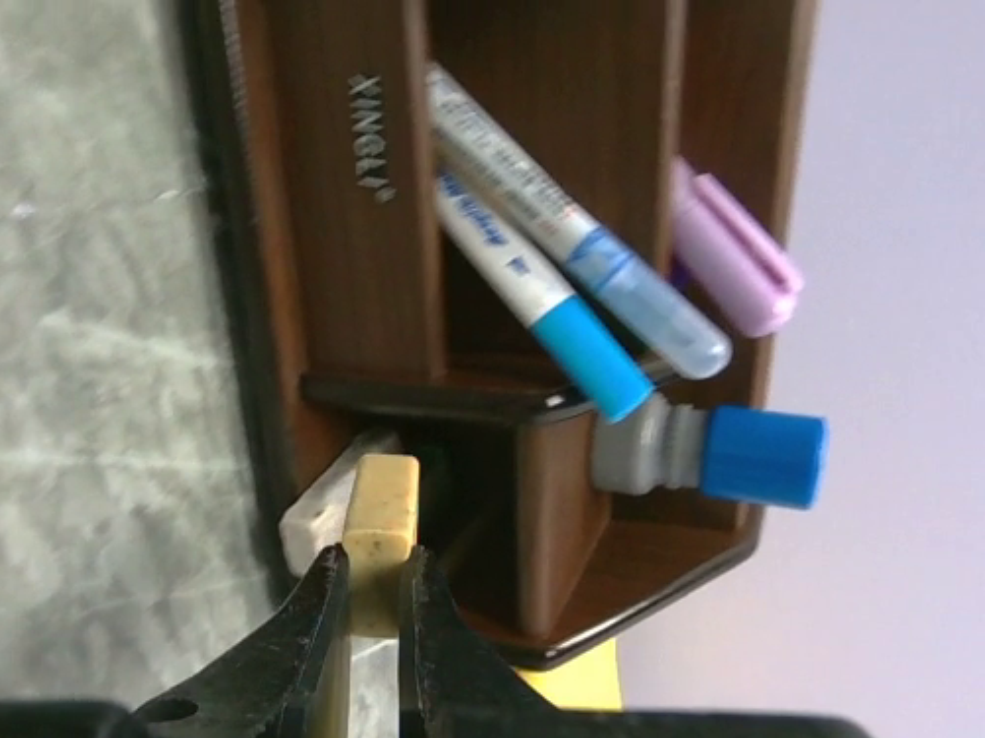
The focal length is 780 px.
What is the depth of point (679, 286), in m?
0.218
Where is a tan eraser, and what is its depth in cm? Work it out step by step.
Position in the image: (382, 516)
Opposite edges: (342, 541), (412, 549)
Size in pixels = √((412 − 342)² + (549 − 541)²) = 70 px
Actual size ≈ 1.3 cm
Distance from the camera = focal length × actual size ÷ size in pixels = 780 × 1.3 ÷ 70 = 14.5 cm
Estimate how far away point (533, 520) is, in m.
0.207
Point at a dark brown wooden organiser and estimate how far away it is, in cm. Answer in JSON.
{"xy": [370, 323], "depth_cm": 20.5}
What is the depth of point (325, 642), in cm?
9.6
